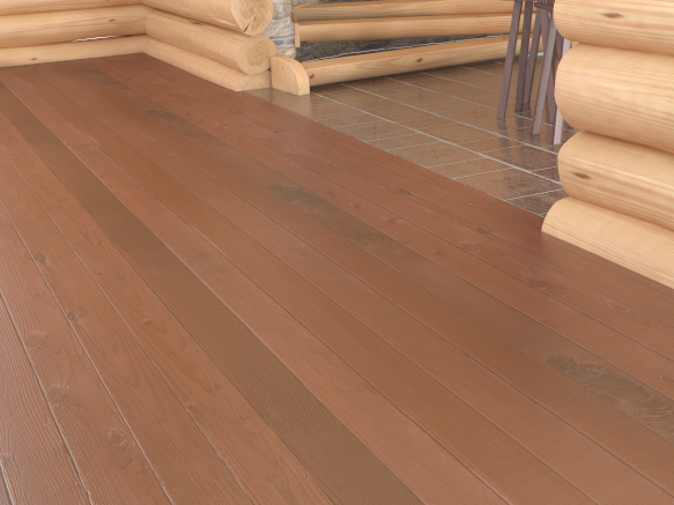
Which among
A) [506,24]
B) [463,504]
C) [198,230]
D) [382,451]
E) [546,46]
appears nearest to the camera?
[463,504]

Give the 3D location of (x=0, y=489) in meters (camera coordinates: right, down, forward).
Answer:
(-0.95, 0.67, 2.94)

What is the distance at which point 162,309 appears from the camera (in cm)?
415

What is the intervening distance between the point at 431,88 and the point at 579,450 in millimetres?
5785

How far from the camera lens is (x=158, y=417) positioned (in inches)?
129

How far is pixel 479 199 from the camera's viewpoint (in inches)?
211

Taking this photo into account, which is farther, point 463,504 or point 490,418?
point 490,418

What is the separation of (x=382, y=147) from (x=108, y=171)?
5.65ft

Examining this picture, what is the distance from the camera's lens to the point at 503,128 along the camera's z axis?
6.88 m

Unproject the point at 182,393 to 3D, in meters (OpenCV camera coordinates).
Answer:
(-0.51, 0.47, 3.44)

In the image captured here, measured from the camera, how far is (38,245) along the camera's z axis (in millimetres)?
5010

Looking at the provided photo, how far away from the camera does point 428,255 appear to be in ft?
15.0

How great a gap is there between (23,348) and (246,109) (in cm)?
439

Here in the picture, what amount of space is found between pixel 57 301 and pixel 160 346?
0.72 metres

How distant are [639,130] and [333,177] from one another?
214 centimetres

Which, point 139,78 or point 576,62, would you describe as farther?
point 139,78

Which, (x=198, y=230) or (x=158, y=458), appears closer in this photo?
(x=158, y=458)

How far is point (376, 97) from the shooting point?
8.16 meters

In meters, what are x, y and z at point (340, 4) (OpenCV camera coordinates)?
(0.03, -2.39, 9.77)

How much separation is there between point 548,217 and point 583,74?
0.72 meters

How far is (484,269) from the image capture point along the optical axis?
4376 millimetres

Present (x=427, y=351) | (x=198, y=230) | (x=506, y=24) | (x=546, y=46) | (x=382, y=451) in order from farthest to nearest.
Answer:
(x=506, y=24), (x=546, y=46), (x=198, y=230), (x=427, y=351), (x=382, y=451)

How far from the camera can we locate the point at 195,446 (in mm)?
3104
